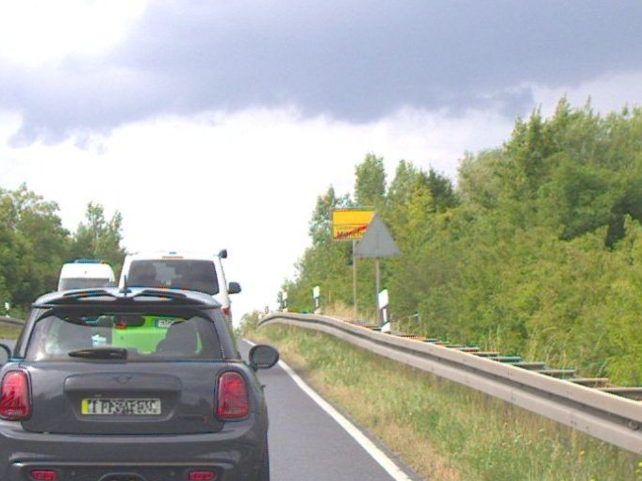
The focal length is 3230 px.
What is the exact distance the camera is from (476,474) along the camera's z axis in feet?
74.9

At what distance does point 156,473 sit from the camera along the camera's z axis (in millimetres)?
18225

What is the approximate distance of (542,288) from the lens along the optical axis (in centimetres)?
4496

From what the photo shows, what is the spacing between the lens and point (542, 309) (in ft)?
145

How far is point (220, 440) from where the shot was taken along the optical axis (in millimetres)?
18204

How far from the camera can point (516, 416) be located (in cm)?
2826

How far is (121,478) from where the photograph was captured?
18.2 m

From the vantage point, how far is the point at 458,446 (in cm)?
2563
